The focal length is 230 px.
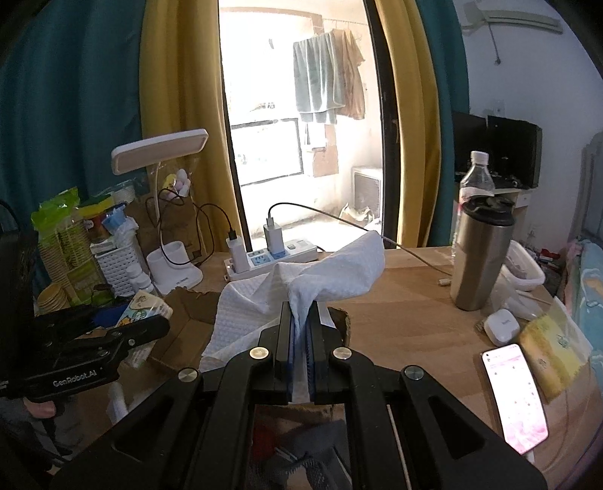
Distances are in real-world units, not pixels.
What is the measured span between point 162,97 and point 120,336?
0.57 metres

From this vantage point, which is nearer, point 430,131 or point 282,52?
point 430,131

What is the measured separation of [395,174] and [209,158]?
0.96 metres

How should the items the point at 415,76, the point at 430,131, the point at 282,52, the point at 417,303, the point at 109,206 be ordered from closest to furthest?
the point at 417,303
the point at 109,206
the point at 415,76
the point at 430,131
the point at 282,52

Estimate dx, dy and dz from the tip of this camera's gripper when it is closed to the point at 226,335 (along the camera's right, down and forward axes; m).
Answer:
(-0.052, 0.027, 0.023)

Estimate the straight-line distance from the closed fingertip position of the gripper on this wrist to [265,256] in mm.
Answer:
341

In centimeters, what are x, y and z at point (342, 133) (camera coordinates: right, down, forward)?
(33.7, -85.9, 160.4)

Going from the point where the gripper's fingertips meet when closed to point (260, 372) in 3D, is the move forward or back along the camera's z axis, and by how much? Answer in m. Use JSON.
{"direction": "back", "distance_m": 0.056}

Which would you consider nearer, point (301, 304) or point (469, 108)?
point (301, 304)

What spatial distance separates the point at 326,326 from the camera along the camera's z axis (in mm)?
100

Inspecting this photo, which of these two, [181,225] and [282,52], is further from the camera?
[282,52]

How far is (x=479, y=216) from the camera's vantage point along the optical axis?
0.23m

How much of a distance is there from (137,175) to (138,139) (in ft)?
0.38

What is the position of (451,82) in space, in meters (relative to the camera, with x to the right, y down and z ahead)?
(0.934, -0.996, 0.912)

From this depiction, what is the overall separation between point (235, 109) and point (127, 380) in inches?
76.34

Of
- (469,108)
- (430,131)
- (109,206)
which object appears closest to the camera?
(109,206)

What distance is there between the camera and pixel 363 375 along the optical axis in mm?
65

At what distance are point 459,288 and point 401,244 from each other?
73.0cm

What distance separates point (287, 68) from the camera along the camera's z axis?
1.39 m

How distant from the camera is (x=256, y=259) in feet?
1.50

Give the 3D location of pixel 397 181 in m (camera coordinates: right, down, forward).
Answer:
(0.531, -0.348, 1.132)

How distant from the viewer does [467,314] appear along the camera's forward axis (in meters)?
0.28

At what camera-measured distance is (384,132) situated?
100.8 cm

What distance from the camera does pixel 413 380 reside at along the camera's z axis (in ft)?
0.20

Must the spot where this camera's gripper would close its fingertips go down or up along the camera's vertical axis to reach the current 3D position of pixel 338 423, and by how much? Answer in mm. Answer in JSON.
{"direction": "down", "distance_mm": 131}

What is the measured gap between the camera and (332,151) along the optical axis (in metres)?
1.74

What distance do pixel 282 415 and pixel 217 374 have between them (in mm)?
165
